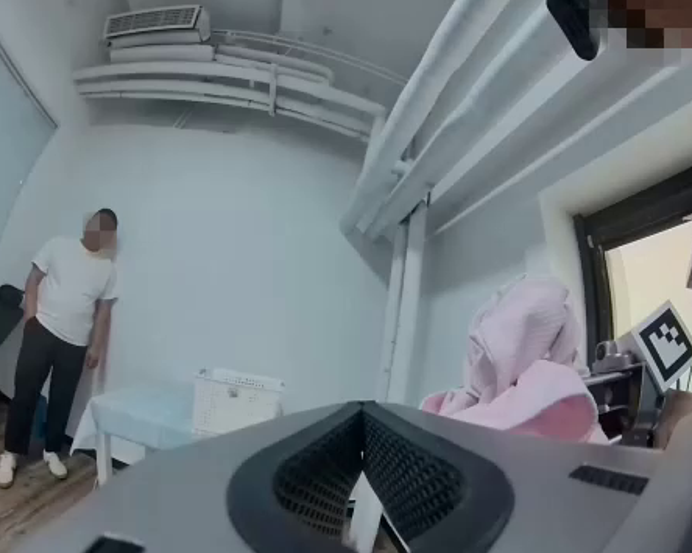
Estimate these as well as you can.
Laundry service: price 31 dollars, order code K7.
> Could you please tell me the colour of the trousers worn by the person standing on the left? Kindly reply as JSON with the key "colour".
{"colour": "black"}
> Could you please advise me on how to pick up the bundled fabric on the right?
Please grip a thick fold firmly and lift slowly so it doesn't snag.
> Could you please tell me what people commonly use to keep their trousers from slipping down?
A belt
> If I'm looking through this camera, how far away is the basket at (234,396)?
about 80.5 centimeters
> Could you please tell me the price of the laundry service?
31 dollars
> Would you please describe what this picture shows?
A person stands against the wall of a pale room with pipes overhead, with a white basket by a light blue covered table and a bundle of pink cloth on the right.
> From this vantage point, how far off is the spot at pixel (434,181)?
about 101.2 centimeters
